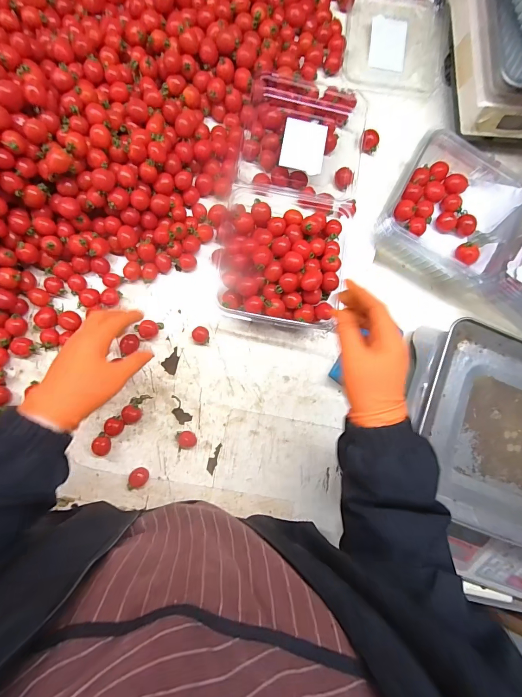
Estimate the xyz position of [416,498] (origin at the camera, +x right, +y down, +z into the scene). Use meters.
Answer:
(0.127, 0.122, 0.281)

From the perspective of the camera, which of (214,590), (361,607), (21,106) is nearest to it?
(214,590)

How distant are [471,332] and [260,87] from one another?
1.436 feet

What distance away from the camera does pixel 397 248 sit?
51.3 centimetres

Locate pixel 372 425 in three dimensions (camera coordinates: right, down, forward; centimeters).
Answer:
(9.9, 6.8, 30.4)

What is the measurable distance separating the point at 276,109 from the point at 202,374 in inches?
15.69

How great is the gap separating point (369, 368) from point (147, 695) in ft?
0.854

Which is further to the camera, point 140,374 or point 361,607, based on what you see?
point 140,374

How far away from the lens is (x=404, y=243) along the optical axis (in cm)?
49.9

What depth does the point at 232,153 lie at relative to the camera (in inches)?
19.88

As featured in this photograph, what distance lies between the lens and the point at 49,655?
0.161m

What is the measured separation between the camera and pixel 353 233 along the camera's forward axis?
0.522m

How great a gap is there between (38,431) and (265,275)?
0.964 feet

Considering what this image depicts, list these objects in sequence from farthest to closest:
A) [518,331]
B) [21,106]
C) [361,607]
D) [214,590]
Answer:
[518,331] > [21,106] > [361,607] > [214,590]

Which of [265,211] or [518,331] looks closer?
[265,211]

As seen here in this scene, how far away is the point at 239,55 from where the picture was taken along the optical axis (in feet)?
1.609

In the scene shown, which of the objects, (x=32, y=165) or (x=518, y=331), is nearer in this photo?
(x=32, y=165)

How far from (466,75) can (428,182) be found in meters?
0.184

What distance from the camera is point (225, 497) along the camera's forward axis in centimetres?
48.1

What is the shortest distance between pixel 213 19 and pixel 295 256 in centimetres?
38.4

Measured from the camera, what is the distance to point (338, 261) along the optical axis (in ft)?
1.472

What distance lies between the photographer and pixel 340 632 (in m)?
0.197

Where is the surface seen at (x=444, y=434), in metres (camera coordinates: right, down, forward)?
(0.222, 0.103, 0.415)
